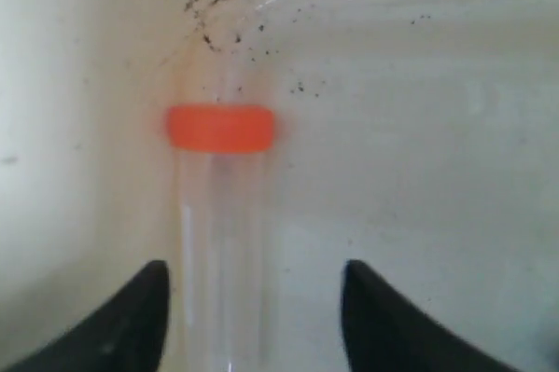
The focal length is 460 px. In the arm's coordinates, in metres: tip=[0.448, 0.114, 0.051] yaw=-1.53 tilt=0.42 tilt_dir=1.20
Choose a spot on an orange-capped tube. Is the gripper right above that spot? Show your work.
Orange-capped tube: at (221, 142)
Going straight down, the gripper lands at: (303, 240)
Error right in the image ≈ -0.022 m
Error up in the image ≈ 0.036 m
Image right, in the arm's axes = (cos(yaw), sin(yaw)) = (cos(-1.53), sin(-1.53)) = (0.041, -0.999)
Image up, in the arm's axes = (-sin(yaw), cos(yaw)) = (0.999, 0.041)
Move = error right × image right + error up × image up = -0.022 × (0.041, -0.999) + 0.036 × (0.999, 0.041) = (0.035, 0.023) m
Goal = tip + move = (0.448, 0.114) + (0.035, 0.023) = (0.483, 0.137) m
Length of the move = √(0.035² + 0.023²) = 0.042 m
Lined up (within 0.02 m)? 0.042 ≥ 0.02, so no
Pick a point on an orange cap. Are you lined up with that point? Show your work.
Orange cap: at (207, 128)
Going straight down, the gripper lands at: (303, 240)
Error right in the image ≈ -0.026 m
Error up in the image ≈ 0.040 m
Image right, in the arm's axes = (cos(yaw), sin(yaw)) = (cos(-1.53), sin(-1.53)) = (0.041, -0.999)
Image up, in the arm's axes = (-sin(yaw), cos(yaw)) = (0.999, 0.041)
Move = error right × image right + error up × image up = -0.026 × (0.041, -0.999) + 0.040 × (0.999, 0.041) = (0.039, 0.028) m
Goal = tip + move = (0.448, 0.114) + (0.039, 0.028) = (0.487, 0.142) m
Length of the move = √(0.039² + 0.028²) = 0.048 m
Lined up (within 0.02 m)? 0.048 ≥ 0.02, so no
